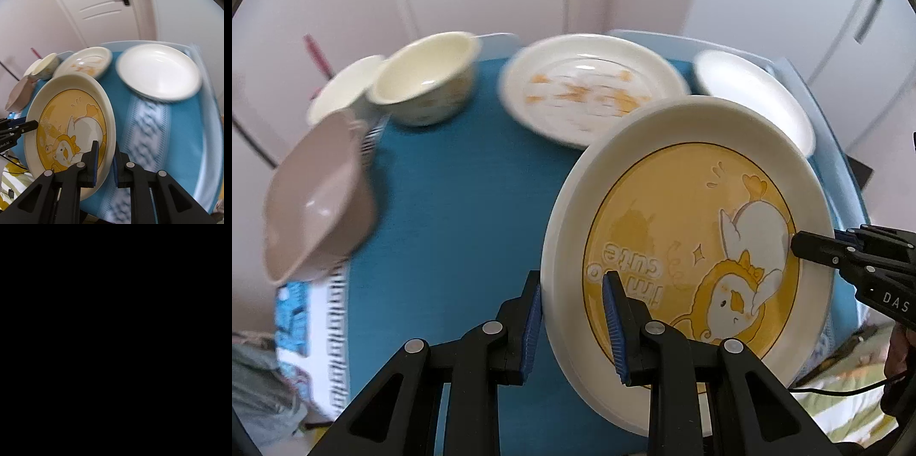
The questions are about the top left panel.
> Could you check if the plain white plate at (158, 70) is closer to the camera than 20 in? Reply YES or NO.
YES.
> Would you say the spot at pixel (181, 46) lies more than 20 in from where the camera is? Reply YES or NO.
NO.
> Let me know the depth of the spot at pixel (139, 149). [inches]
~6.0 in.
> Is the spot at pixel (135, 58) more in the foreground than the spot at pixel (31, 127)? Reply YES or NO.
NO.
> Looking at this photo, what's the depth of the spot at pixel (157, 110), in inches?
~7.0 in.
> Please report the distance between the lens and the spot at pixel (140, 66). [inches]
~9.1 in.
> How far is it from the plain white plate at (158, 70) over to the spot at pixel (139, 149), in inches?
~7.1 in.
